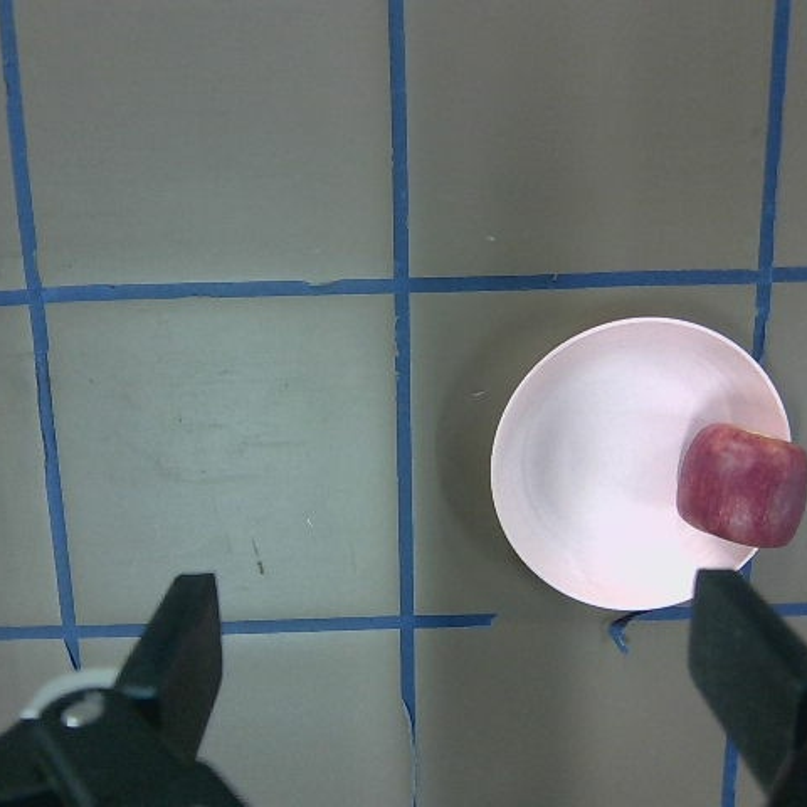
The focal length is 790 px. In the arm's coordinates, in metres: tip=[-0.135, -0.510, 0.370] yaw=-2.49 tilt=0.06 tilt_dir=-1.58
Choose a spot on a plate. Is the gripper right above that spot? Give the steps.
Plate: at (597, 427)
Going straight down, the gripper lands at: (407, 369)
Error right in the picture: about 0.128 m
Error up in the picture: about -0.041 m
Picture right, in the arm's axes = (cos(yaw), sin(yaw)) = (cos(-2.49), sin(-2.49)) = (-0.795, -0.606)
Picture up, in the arm's axes = (-sin(yaw), cos(yaw)) = (0.606, -0.795)
Move = error right * picture right + error up * picture up = 0.128 * (-0.795, -0.606) + (-0.041) * (0.606, -0.795) = (-0.127, -0.045) m
Target = tip + move = (-0.135, -0.510) + (-0.127, -0.045) = (-0.262, -0.555) m
Length of the move = sqrt((-0.127)^2 + (-0.045)^2) = 0.135 m
Lined up (within 0.02 m)? 0.135 >= 0.02, so no
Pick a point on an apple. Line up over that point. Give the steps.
Apple: at (743, 479)
Going straight down, the gripper lands at: (407, 369)
Error right in the picture: about 0.199 m
Error up in the picture: about -0.061 m
Picture right, in the arm's axes = (cos(yaw), sin(yaw)) = (cos(-2.49), sin(-2.49)) = (-0.795, -0.606)
Picture up, in the arm's axes = (-sin(yaw), cos(yaw)) = (0.606, -0.795)
Move = error right * picture right + error up * picture up = 0.199 * (-0.795, -0.606) + (-0.061) * (0.606, -0.795) = (-0.195, -0.072) m
Target = tip + move = (-0.135, -0.510) + (-0.195, -0.072) = (-0.330, -0.582) m
Length of the move = sqrt((-0.195)^2 + (-0.072)^2) = 0.208 m
Lined up to begin with (within 0.02 m)? 0.208 >= 0.02, so no
